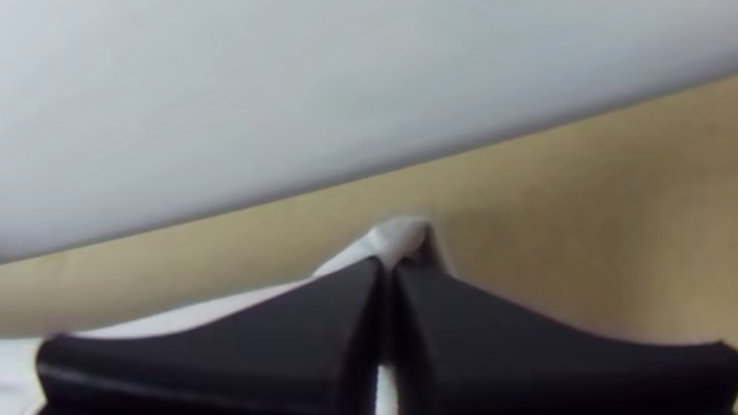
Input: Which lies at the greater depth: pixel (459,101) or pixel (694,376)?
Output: pixel (459,101)
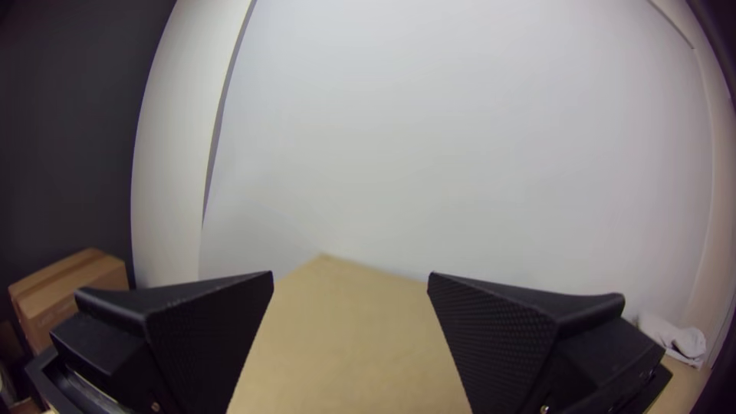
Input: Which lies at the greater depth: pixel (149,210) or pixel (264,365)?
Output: pixel (149,210)
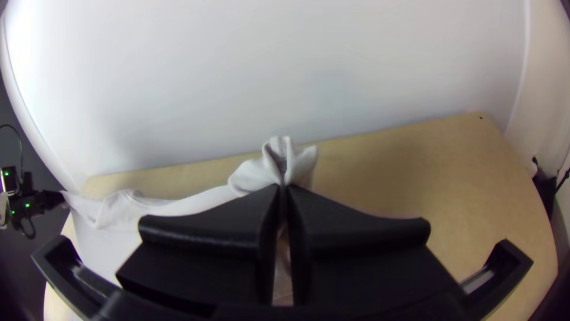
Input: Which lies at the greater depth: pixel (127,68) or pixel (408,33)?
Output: pixel (127,68)
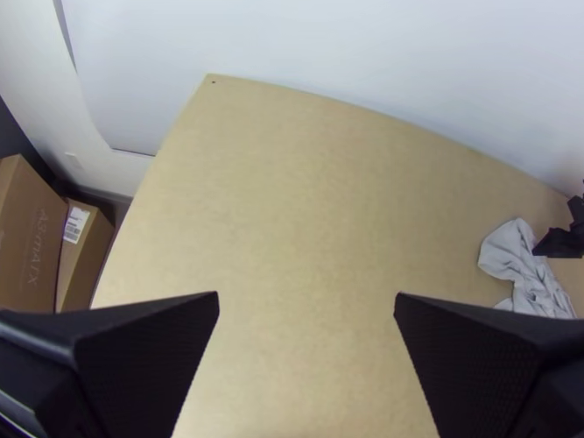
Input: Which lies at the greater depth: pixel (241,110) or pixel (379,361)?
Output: pixel (241,110)
